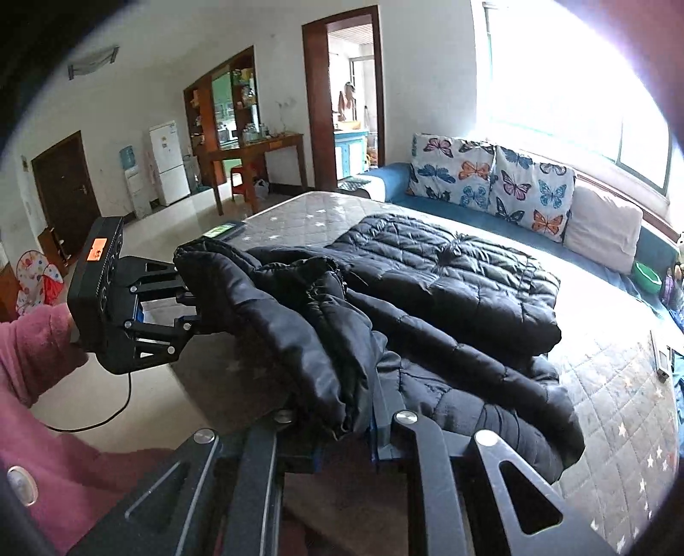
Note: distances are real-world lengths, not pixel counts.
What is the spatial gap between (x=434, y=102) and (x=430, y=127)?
0.22 metres

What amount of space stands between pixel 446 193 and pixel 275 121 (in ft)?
6.68

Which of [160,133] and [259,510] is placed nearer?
[259,510]

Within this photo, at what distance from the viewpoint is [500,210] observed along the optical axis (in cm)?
146.1

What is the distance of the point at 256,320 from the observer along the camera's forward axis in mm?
102

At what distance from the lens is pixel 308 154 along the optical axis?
245.7 centimetres

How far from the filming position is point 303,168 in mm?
2599

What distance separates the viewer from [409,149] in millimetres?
1837

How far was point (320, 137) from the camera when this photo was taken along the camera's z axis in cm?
235.2

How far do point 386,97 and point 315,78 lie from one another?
0.84m

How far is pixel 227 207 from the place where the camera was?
9.614 ft

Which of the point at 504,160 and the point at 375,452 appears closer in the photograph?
the point at 375,452

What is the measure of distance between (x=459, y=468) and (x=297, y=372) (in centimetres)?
6.2

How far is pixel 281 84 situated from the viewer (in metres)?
2.05

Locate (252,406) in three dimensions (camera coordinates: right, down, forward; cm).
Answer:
(-9.8, 11.9, 25.5)

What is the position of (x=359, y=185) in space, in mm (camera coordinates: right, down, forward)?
(91, -627, 1386)

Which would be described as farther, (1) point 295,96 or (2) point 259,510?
(1) point 295,96
